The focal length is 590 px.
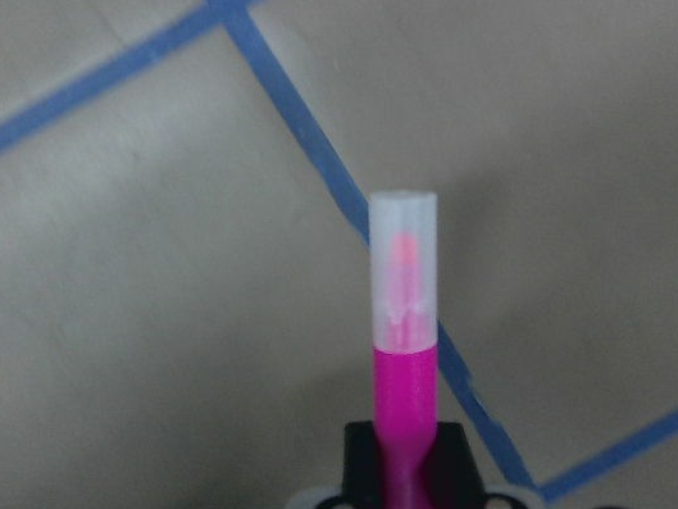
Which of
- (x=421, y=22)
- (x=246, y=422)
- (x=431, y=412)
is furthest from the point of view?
(x=246, y=422)

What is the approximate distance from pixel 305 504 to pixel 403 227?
0.211 ft

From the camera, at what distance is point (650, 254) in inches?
8.92

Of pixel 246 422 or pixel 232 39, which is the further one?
pixel 246 422

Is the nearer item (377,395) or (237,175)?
(377,395)

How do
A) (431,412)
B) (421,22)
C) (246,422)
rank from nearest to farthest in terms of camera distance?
1. (431,412)
2. (421,22)
3. (246,422)

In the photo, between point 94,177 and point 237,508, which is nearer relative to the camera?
point 94,177

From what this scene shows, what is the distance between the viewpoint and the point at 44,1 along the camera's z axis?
0.699ft

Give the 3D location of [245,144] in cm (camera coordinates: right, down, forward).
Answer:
(-3.5, -4.1, 22.1)

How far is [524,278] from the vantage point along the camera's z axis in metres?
0.228

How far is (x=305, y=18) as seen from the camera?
0.214 meters

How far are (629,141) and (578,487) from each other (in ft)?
0.460

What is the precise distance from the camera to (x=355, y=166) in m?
0.222

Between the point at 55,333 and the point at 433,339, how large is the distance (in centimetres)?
16.0

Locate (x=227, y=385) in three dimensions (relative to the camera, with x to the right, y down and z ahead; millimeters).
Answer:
(-44, 51, 235)

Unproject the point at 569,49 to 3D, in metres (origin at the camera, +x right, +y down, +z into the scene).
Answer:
(0.085, -0.075, 0.215)

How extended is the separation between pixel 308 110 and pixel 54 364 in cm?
13.8

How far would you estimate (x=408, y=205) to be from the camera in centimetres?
13.4

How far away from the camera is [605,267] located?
22.7 centimetres

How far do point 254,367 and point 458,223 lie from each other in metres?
0.097

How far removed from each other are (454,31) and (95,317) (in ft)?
0.565

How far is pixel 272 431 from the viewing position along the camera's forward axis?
238 mm

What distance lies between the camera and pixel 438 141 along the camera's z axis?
0.220 metres
